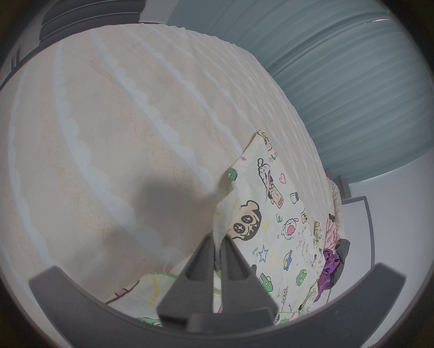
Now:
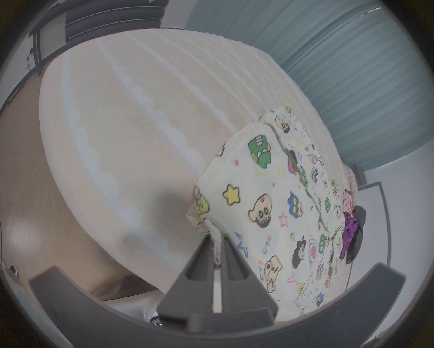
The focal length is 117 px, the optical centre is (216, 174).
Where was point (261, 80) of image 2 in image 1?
[219, 94]
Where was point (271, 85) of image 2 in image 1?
[241, 100]
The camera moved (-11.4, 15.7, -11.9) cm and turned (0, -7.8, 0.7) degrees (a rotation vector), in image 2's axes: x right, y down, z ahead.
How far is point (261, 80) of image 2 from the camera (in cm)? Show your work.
In image 1: (219, 94)
Lens distortion: too large to triangulate
Depth by eye ~ 30.0 cm
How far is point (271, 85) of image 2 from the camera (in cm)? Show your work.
In image 1: (241, 100)
Lens distortion: too large to triangulate
Depth by eye ~ 33.4 cm
